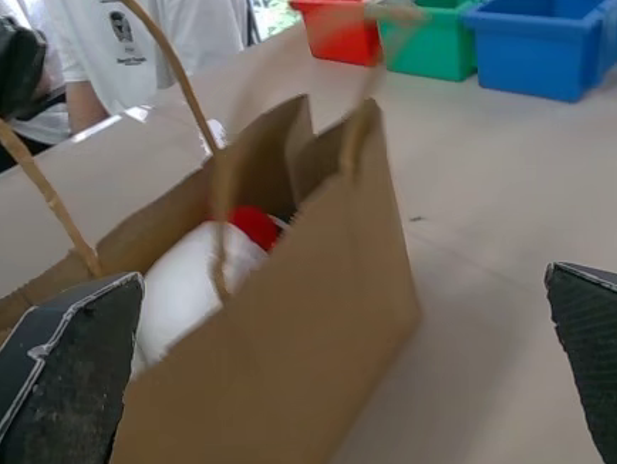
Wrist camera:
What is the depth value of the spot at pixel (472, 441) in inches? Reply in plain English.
Roughly 10.9 in from the viewpoint.

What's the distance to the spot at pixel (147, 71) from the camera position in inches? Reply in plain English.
Estimated at 36.1 in.

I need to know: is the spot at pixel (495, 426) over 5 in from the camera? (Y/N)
Y

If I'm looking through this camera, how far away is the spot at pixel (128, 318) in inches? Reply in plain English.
The depth is 3.7 in.

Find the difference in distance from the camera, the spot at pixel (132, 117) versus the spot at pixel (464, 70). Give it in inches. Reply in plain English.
Approximately 7.1 in.

